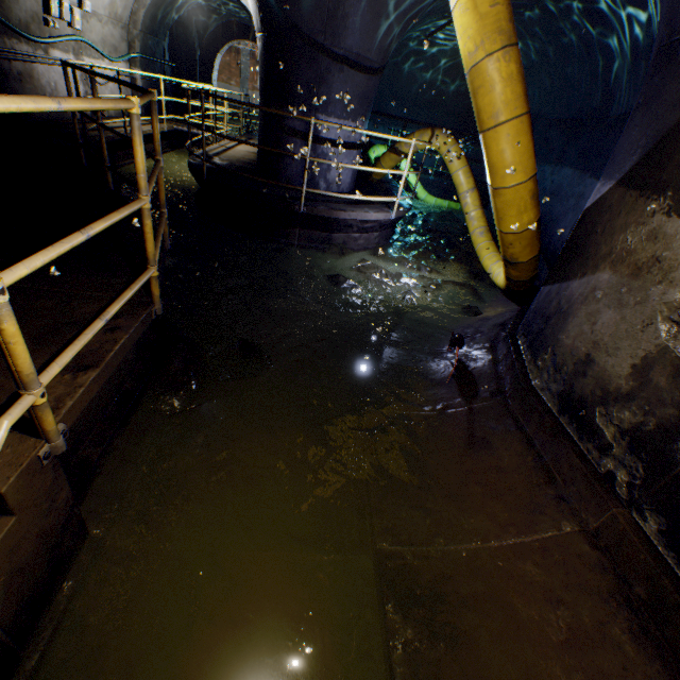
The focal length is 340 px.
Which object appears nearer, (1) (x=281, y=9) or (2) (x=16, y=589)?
(2) (x=16, y=589)

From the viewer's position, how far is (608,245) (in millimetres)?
2539

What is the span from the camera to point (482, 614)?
1967 mm

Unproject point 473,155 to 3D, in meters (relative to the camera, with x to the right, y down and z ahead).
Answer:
(5.59, -7.73, 14.25)

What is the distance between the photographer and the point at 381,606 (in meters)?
1.99

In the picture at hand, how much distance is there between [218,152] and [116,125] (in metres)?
2.90

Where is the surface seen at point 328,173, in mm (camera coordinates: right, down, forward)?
(-222, -3311, 6770)

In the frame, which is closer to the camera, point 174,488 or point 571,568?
point 571,568

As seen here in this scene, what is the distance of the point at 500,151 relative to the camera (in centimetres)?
302

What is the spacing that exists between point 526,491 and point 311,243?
5.14m

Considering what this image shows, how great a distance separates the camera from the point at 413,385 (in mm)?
3617

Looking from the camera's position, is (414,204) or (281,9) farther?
(414,204)

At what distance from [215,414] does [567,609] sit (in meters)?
2.76

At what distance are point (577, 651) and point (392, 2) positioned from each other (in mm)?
7761

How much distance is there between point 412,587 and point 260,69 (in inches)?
317

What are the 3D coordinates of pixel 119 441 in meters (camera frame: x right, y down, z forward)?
(-1.59, 0.73, 2.46)

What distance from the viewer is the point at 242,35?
605 inches

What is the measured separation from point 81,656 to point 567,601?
2.59m

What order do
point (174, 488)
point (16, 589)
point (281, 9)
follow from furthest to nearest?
point (281, 9)
point (174, 488)
point (16, 589)

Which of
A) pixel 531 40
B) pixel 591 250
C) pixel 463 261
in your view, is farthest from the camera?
pixel 531 40

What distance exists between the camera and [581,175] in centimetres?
671

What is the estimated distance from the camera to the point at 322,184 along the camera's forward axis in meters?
6.84

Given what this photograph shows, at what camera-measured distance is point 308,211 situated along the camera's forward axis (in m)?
5.73
